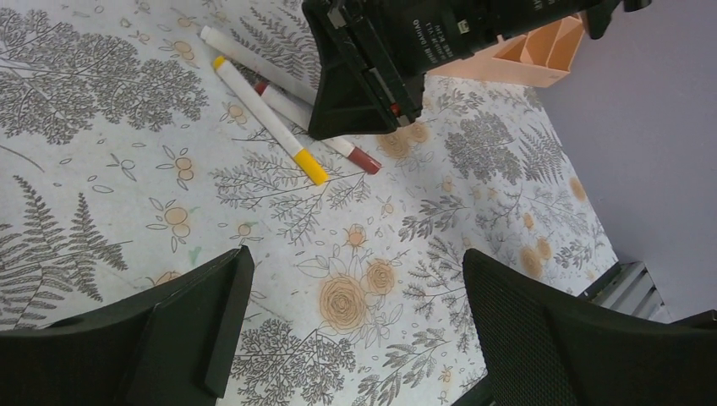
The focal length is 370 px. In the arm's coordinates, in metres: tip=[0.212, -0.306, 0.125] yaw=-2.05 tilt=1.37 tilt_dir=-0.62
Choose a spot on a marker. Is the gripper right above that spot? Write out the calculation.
Marker: pixel (227, 72)
Spot straight below the gripper: (257, 299)
Gap right in the picture ≈ -0.049 m
Gap up in the picture ≈ 0.161 m
Picture right, in the arm's axes = (cos(yaw), sin(yaw)) = (cos(-2.05), sin(-2.05)) = (-0.461, -0.887)
Picture up, in the arm's axes = (-sin(yaw), cos(yaw)) = (0.887, -0.461)
Move = gap right × picture right + gap up × picture up = -0.049 × (-0.461, -0.887) + 0.161 × (0.887, -0.461) = (0.165, -0.031) m
New position = tip + move = (0.212, -0.306) + (0.165, -0.031) = (0.377, -0.337) m
Length of the move = √(0.165² + (-0.031)²) = 0.168 m
Lined up (within 0.02 m)? 0.168 ≥ 0.02, so no
